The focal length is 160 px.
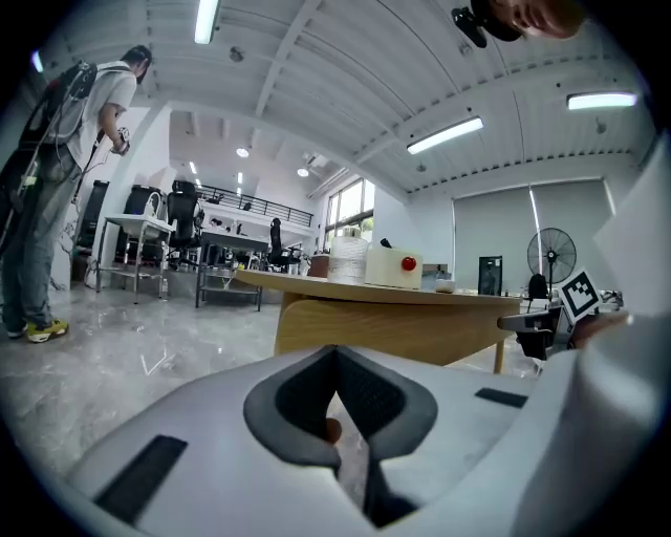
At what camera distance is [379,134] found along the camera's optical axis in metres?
2.177

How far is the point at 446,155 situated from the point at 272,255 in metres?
3.850

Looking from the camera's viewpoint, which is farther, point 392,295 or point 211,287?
point 211,287

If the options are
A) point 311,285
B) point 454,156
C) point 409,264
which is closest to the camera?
point 311,285

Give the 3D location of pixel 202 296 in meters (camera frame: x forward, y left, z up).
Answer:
(1.570, 1.578, -0.336)

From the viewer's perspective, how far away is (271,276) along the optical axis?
0.556ft

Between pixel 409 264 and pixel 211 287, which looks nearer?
pixel 409 264

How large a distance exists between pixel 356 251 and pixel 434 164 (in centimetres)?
373.3

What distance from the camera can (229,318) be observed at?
1227 mm

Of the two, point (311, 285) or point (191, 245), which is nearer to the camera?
point (311, 285)

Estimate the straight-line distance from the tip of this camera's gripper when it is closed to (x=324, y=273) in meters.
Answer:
2.104

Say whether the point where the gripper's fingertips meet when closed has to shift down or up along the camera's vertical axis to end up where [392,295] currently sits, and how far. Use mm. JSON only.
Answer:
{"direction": "up", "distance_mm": 23}

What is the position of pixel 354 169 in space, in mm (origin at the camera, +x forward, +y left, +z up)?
(2913, -423, 2029)

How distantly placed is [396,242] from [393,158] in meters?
2.160

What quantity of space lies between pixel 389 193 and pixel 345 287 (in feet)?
13.775

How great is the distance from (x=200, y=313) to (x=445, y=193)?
4.839 metres

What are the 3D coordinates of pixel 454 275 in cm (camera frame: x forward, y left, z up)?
(299.0, -264.2, -15.1)

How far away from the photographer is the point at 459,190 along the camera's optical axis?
2819mm

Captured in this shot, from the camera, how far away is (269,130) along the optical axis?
6.418ft

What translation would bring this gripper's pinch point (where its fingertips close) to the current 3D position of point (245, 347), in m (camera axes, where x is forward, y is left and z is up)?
(0.694, 0.527, -0.413)

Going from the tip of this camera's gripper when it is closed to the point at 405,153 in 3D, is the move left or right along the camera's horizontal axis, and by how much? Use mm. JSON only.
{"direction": "right", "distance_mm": 1362}

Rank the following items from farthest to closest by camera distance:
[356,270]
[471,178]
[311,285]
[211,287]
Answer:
1. [471,178]
2. [211,287]
3. [356,270]
4. [311,285]

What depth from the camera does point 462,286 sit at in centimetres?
282.6

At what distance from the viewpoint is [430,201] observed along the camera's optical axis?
3.427 m

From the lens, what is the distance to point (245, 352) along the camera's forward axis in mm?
747

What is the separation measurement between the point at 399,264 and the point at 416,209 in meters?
4.242

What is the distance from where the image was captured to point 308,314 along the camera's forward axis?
165 millimetres
